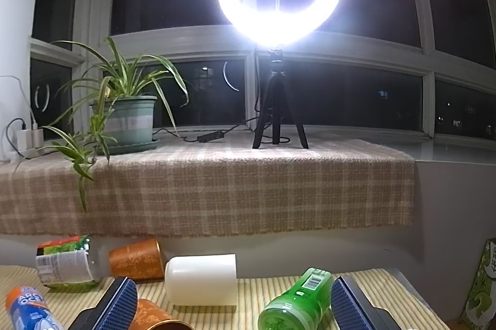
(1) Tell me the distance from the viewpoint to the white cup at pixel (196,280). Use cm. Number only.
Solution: 36.8
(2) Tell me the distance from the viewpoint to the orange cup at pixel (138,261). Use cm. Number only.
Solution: 43.2
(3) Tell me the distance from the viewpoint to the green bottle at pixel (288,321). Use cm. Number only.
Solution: 29.0
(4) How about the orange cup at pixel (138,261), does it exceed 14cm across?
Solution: nope
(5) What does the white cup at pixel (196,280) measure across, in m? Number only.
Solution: 0.094
